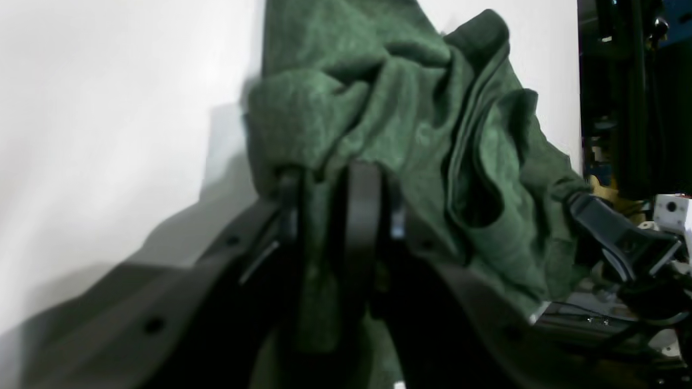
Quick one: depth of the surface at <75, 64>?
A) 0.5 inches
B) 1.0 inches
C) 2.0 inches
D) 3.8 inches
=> D
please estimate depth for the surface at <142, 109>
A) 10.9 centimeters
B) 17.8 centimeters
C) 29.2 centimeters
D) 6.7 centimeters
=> A
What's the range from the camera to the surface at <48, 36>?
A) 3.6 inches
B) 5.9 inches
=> A
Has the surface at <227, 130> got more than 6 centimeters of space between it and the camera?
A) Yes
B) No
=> A
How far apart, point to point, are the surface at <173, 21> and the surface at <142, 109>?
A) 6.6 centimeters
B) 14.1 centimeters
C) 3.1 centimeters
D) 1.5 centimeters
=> C
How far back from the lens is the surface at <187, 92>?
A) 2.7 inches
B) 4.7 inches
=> B
